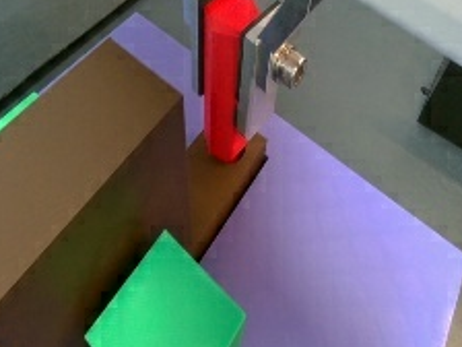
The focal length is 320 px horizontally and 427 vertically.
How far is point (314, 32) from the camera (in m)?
0.32
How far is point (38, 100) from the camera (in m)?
0.09
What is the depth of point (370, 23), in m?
0.32
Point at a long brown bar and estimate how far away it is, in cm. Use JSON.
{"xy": [77, 184], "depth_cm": 7.4}
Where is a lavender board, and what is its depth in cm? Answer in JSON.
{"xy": [345, 246], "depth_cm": 15.2}
